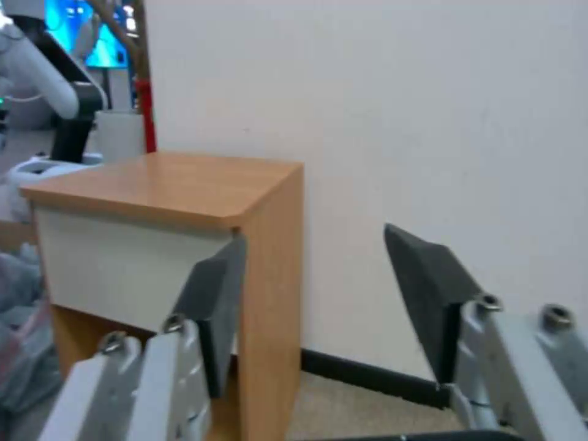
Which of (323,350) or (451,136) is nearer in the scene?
(451,136)

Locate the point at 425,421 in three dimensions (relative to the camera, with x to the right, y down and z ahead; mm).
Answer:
(323, 367, 733)

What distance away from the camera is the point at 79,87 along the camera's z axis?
64.74 inches

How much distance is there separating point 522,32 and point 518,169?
7.33 inches

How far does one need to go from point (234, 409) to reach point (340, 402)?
283 millimetres

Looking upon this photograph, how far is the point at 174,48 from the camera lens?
0.716 metres

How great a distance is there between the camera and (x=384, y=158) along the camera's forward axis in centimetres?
64.4

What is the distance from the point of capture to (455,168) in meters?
0.610

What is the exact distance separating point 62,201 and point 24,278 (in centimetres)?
60.6

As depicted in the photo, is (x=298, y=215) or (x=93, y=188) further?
(x=298, y=215)

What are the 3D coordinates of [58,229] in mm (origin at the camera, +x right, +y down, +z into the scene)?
(-391, 8, 491)

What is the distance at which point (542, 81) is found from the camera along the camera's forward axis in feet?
1.757

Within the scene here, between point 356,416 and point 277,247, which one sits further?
point 356,416

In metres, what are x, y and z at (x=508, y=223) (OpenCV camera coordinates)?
(0.437, 0.001, 0.606)

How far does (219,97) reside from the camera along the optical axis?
2.339 ft

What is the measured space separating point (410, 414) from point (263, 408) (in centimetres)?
42.7

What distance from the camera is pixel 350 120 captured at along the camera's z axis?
0.645 m

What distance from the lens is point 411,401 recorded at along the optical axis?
2.554ft

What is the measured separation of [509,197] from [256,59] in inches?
22.48

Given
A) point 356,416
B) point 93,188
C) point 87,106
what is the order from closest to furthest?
1. point 93,188
2. point 356,416
3. point 87,106

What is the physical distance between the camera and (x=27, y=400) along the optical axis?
0.691 meters

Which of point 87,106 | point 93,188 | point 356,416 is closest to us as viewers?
point 93,188

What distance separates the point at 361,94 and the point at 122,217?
18.79 inches
